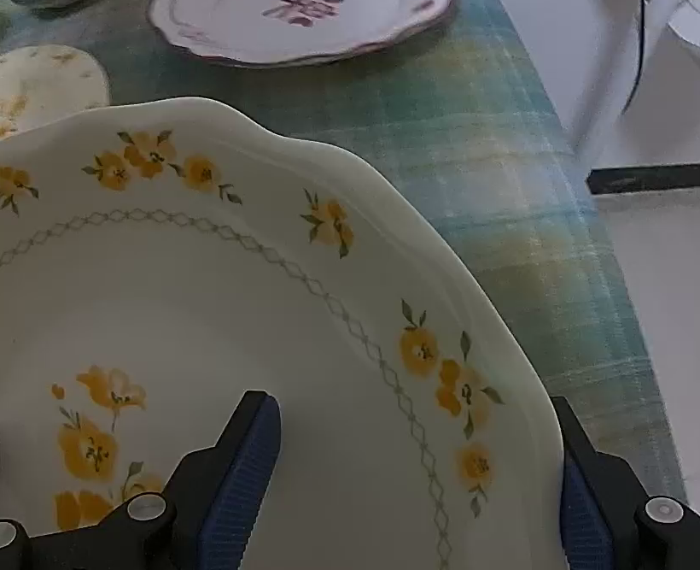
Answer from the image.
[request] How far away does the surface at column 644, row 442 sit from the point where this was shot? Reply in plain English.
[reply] I'd estimate 0.165 m.
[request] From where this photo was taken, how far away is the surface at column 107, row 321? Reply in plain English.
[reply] About 0.138 m from the camera.
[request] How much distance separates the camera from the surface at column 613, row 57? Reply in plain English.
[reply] I'd say 0.710 m.
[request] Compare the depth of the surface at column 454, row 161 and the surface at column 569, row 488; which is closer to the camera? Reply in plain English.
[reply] The surface at column 569, row 488 is the nearer one.
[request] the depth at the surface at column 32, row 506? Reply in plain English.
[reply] 0.127 m, roughly.
